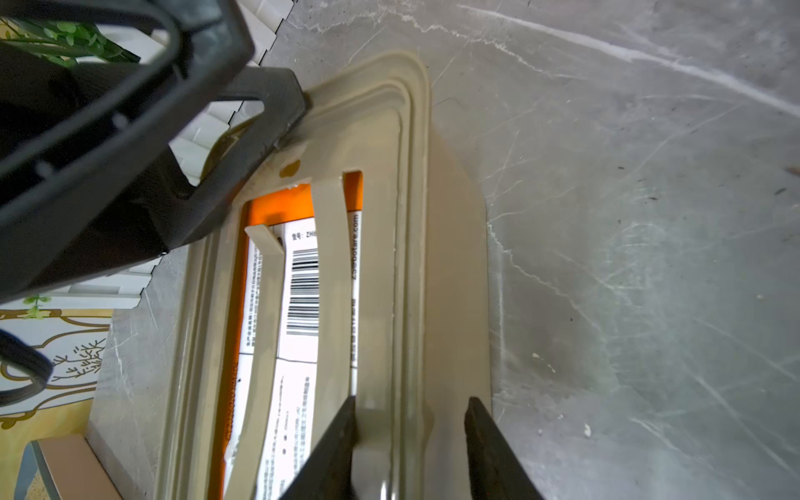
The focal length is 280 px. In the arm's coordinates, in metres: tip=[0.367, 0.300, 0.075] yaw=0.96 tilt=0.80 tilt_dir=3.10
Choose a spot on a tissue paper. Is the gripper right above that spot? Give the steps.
Tissue paper: at (299, 293)
Going straight down, the gripper lands at: (410, 411)
Offset right in the image ≈ -0.049 m
Offset up in the image ≈ 0.037 m
Image right, in the arm's axes = (cos(yaw), sin(yaw)) = (cos(0.96), sin(0.96)) = (0.574, 0.819)
Image up, in the arm's axes = (-sin(yaw), cos(yaw)) = (-0.819, 0.574)
Move = offset right × image right + offset up × image up = -0.049 × (0.574, 0.819) + 0.037 × (-0.819, 0.574) = (-0.058, -0.019) m
New position = tip + move = (0.367, 0.300) + (-0.058, -0.019) = (0.309, 0.281) m
Distance to move = √((-0.058)² + (-0.019)²) = 0.061 m
Lined up (within 0.02 m)? 0.061 ≥ 0.02, so no
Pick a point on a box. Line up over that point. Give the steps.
Box: at (411, 216)
Going straight down, the gripper lands at: (410, 411)
Offset right in the image ≈ 0.008 m
Offset up in the image ≈ 0.059 m
Image right, in the arm's axes = (cos(yaw), sin(yaw)) = (cos(0.96), sin(0.96)) = (0.574, 0.819)
Image up, in the arm's axes = (-sin(yaw), cos(yaw)) = (-0.819, 0.574)
Move = offset right × image right + offset up × image up = 0.008 × (0.574, 0.819) + 0.059 × (-0.819, 0.574) = (-0.044, 0.040) m
New position = tip + move = (0.367, 0.300) + (-0.044, 0.040) = (0.323, 0.340) m
Distance to move = √((-0.044)² + 0.040²) = 0.059 m
Lined up before the move (within 0.02 m)? 0.059 ≥ 0.02, so no
